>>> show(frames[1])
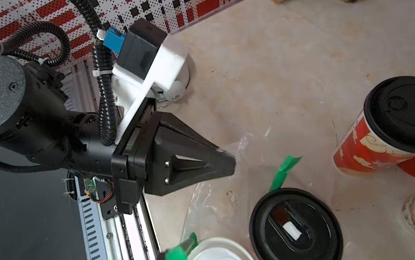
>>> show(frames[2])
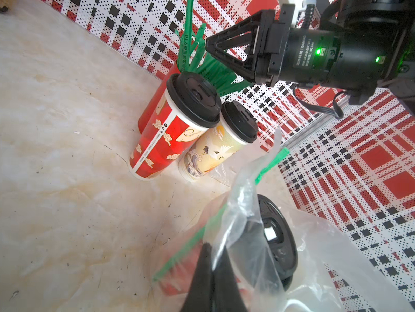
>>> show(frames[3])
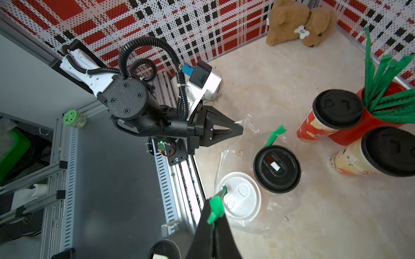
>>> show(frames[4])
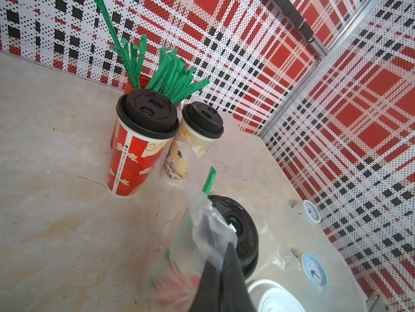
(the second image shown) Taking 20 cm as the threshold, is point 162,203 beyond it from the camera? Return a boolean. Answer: true
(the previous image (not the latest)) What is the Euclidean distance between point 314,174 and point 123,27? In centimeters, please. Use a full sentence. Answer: The vector from point 314,174 to point 123,27 has a length of 74.5 cm.
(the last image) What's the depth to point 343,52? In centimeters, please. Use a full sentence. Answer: Point 343,52 sits 69.8 cm from the camera.
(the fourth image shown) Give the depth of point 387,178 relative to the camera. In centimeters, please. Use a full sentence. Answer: Measured from the camera, point 387,178 is 54.3 cm away.
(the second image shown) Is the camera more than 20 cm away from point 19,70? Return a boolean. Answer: true
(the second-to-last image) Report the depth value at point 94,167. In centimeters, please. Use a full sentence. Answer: Relative to the camera, point 94,167 sits at a depth of 57.7 cm.
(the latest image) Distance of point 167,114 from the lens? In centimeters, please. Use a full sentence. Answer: Relative to the camera, point 167,114 sits at a depth of 26.3 cm.
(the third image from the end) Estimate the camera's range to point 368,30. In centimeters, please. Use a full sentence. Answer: Measured from the camera, point 368,30 is 18.1 cm away.
